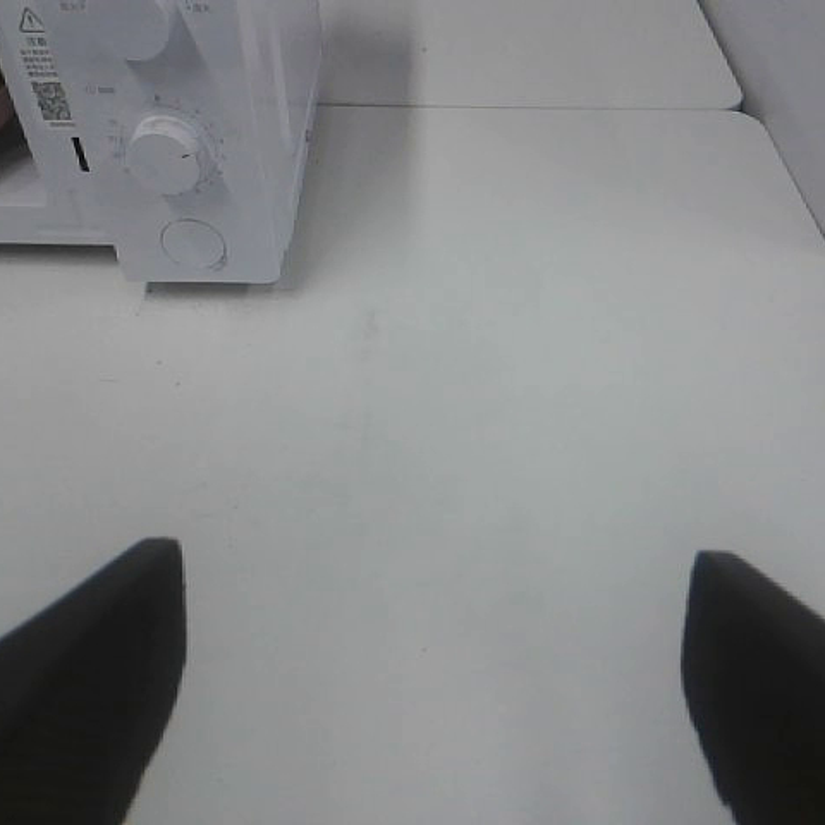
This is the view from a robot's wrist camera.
> Looking at a transparency of this image from the side where it reads correctly, is the round white knob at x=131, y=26 to the right or left?
left
> To move the round button at x=193, y=244 to the centre of the picture, should it be slid left or right?
right
> Turned upside down by a half turn, would the image show the round button at x=193, y=244 in its right half?
yes
